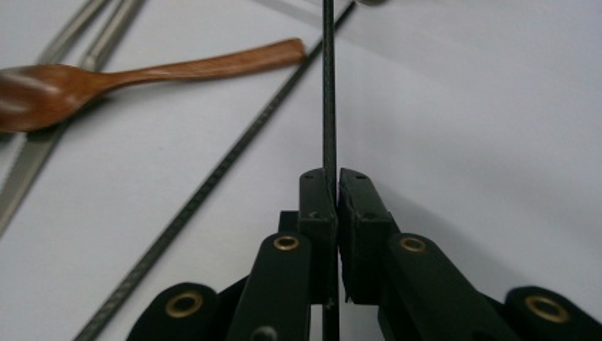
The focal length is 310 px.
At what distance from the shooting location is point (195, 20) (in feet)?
0.636

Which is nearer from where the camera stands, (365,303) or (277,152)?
(365,303)

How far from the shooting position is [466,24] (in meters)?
0.168

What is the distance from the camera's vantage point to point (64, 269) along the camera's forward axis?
0.462 ft

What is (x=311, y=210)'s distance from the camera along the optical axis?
78 mm

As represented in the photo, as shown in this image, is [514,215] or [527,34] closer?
[514,215]

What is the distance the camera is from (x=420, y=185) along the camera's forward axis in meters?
0.136

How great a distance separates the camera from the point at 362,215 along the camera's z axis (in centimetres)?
7.5

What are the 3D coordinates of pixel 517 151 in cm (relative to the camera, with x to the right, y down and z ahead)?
(9.6, -0.9, 13.6)

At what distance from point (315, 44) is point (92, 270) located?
0.522ft

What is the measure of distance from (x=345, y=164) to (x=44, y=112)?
0.157 m

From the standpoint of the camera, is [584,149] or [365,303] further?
[584,149]

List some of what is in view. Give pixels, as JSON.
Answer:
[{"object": "thin chopstick", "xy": [328, 85]}]

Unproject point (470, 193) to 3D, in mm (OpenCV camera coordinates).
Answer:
(73, 10, 132)

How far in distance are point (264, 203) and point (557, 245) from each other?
119 mm

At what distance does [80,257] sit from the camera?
5.59 inches

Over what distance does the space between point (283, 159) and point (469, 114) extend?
91mm

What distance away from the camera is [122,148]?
16.3cm
